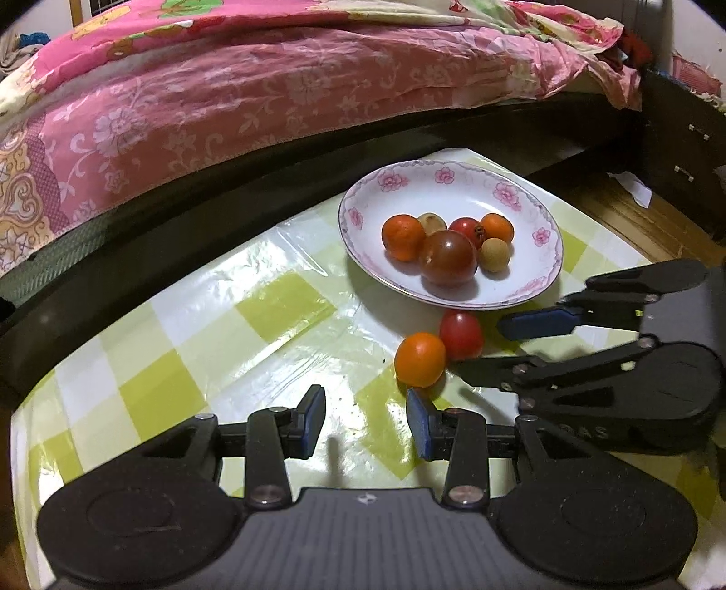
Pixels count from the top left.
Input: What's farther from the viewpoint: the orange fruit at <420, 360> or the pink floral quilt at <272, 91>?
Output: The pink floral quilt.
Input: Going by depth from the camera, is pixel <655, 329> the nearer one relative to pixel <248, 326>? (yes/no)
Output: Yes.
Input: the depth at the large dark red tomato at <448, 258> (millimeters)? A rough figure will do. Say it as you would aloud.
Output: Two hundred sixteen millimetres.
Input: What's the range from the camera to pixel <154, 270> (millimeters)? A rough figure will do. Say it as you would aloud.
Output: Two hundred forty-four millimetres.
